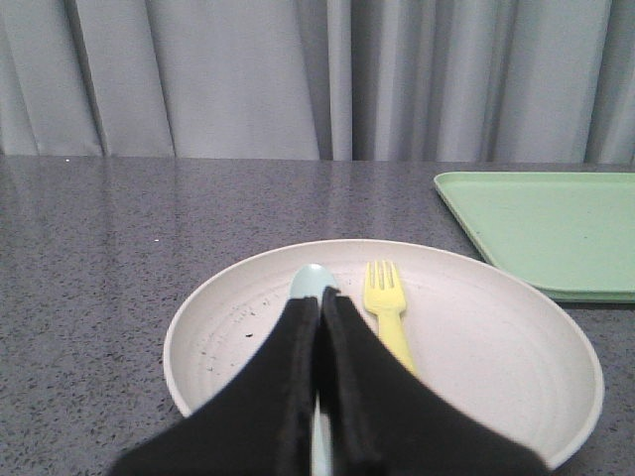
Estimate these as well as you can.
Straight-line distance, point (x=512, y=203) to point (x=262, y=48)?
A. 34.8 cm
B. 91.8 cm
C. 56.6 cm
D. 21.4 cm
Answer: A
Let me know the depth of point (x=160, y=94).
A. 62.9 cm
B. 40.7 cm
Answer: A
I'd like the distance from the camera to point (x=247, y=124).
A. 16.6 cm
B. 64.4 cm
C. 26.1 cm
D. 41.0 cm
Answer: B
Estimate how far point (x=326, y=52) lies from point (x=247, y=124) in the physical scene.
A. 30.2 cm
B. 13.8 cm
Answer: B
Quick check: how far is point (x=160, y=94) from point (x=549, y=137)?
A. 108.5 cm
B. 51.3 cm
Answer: B
